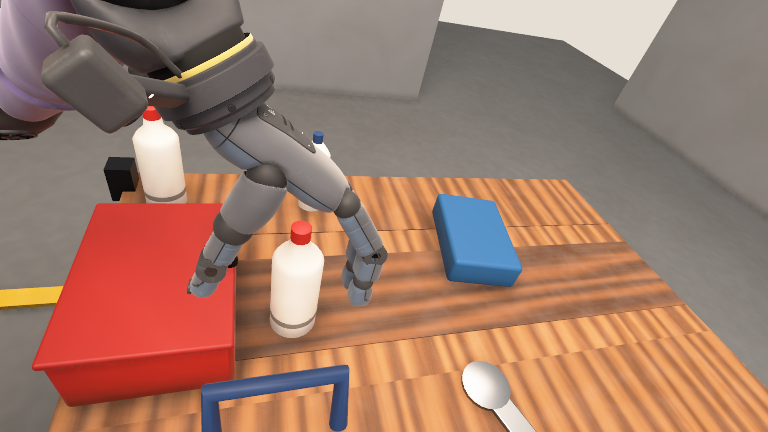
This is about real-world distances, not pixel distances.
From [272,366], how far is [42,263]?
888 mm

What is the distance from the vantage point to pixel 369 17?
1.95 metres

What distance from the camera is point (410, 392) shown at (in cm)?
54.6

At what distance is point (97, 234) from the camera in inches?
20.36

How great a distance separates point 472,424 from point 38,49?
0.57m

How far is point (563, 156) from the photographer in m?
2.16

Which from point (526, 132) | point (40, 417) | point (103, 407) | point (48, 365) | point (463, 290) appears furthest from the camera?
point (526, 132)

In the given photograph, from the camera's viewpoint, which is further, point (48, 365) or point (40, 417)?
point (40, 417)

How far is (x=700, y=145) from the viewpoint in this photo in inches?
94.32

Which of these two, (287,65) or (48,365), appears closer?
(48,365)

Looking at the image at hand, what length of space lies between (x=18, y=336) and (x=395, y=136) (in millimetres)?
1515

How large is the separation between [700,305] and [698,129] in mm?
1484

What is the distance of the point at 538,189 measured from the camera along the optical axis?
1034 millimetres

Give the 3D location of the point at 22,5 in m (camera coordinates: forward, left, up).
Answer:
(0.202, 0.183, 0.107)

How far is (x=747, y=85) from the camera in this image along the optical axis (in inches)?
85.30

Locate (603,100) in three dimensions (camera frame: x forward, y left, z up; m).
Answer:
(3.061, -1.685, 0.887)

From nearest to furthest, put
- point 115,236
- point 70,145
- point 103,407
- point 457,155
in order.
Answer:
point 103,407
point 115,236
point 70,145
point 457,155

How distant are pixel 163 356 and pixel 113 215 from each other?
238 mm

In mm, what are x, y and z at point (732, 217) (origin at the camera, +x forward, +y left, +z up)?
(2021, -1767, -8)

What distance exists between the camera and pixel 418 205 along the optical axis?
875 mm

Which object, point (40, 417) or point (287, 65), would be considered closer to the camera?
point (40, 417)

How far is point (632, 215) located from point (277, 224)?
172.8 cm

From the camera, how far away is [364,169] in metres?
1.67
